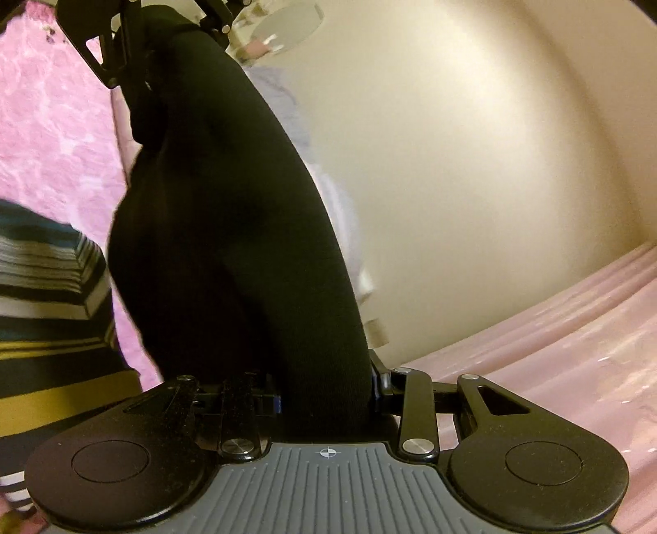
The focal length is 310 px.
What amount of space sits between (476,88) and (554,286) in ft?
4.069

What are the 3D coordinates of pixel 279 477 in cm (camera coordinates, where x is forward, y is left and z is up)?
(5.0, 1.0, -3.7)

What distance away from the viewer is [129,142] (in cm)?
66.4

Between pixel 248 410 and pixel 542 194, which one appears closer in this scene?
pixel 248 410

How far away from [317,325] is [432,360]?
1640mm

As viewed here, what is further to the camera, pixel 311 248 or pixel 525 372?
pixel 525 372

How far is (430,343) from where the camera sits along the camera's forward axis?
1.753 m

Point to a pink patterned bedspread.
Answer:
[49,136]

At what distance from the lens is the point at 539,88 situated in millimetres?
1229

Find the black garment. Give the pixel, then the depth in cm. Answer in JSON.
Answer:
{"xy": [238, 226], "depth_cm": 10.6}

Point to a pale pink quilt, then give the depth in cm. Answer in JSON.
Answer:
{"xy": [547, 383], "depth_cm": 88.3}

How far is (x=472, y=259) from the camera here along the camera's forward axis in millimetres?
1584

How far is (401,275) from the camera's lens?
67.99 inches

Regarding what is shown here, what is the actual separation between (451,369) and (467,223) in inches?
31.27

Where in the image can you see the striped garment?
(49, 321)

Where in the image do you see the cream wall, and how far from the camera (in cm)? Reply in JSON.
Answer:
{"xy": [451, 143], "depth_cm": 148.1}

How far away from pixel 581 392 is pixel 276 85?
6.668ft

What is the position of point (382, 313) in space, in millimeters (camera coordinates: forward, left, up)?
(1802, -300, -161)

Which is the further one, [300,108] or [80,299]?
[300,108]

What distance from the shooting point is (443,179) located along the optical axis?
154.2 cm

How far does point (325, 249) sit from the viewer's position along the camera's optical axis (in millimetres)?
105

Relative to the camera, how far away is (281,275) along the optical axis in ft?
0.338
